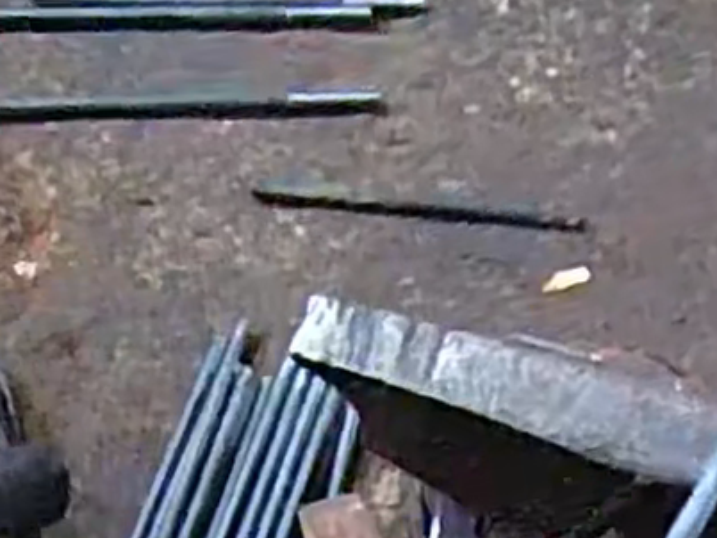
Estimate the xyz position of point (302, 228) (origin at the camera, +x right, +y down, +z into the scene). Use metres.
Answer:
(-0.047, -0.034, 1.002)

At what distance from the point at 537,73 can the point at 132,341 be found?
1.451ft

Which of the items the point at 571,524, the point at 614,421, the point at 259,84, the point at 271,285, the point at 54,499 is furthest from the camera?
the point at 259,84

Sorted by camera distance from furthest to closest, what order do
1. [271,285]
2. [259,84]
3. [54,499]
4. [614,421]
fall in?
[259,84]
[271,285]
[54,499]
[614,421]

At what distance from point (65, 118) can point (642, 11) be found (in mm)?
548

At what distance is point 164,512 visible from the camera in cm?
84.9

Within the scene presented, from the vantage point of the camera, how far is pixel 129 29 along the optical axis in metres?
1.096

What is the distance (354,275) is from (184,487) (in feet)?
0.771

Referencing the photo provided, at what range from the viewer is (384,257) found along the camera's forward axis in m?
0.997

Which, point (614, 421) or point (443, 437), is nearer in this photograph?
point (614, 421)

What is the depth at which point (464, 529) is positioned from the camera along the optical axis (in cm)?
69.5

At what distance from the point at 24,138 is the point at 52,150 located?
0.028 meters

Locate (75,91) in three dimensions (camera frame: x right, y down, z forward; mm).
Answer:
(-250, -157, 1055)

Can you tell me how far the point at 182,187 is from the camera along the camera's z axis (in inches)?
39.55

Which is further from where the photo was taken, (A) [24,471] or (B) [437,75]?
(B) [437,75]

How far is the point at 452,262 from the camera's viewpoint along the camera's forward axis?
1.000 metres

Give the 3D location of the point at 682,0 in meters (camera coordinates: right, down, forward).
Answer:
(0.309, -0.256, 1.156)

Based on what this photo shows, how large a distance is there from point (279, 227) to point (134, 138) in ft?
0.500

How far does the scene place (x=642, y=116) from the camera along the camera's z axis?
3.554 feet

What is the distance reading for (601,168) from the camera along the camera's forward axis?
1049 mm

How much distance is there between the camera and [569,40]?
43.94 inches

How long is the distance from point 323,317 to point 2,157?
0.534 meters

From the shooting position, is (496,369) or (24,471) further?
(24,471)
